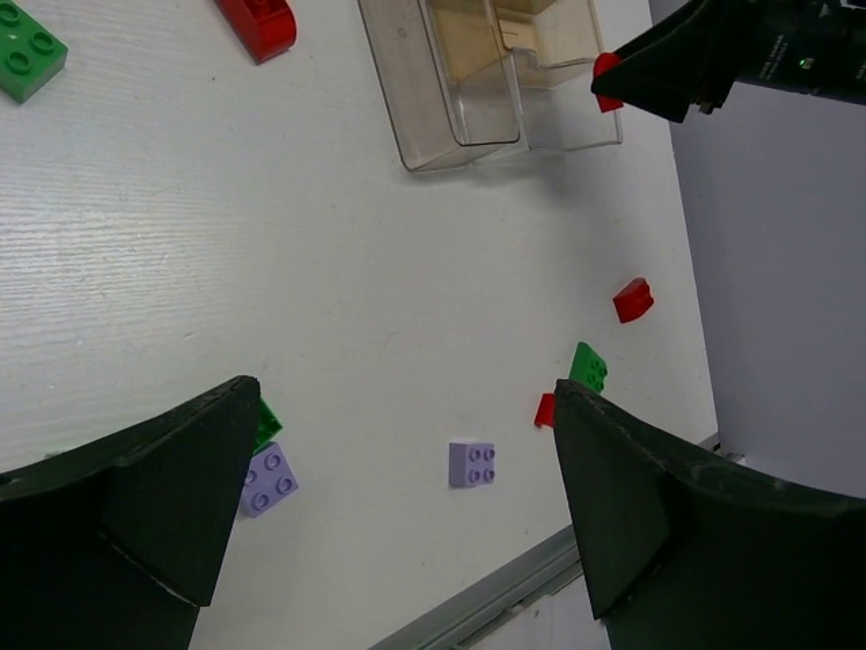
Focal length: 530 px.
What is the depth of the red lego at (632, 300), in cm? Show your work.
True size ~ 3.8 cm
Edges: (627, 286), (639, 317)
Size in the image = sqrt((639 - 627)**2 + (317 - 286)**2) = 33 px
Distance from the camera = focal length * true size / size in the image = 530 * 3.8 / 33 = 61.0 cm
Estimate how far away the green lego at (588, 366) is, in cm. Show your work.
True size ~ 3.6 cm
Edges: (574, 360), (606, 374)
Size in the image = sqrt((606 - 574)**2 + (374 - 360)**2) = 35 px
Distance from the camera = focal length * true size / size in the image = 530 * 3.6 / 35 = 54.5 cm
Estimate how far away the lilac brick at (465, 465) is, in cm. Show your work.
True size ~ 3.5 cm
Edges: (449, 465), (493, 465)
Size in the image = 493 - 449 = 44 px
Distance from the camera = focal length * true size / size in the image = 530 * 3.5 / 44 = 42.2 cm
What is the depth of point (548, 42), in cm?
54.8
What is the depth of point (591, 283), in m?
0.576
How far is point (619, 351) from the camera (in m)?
0.598
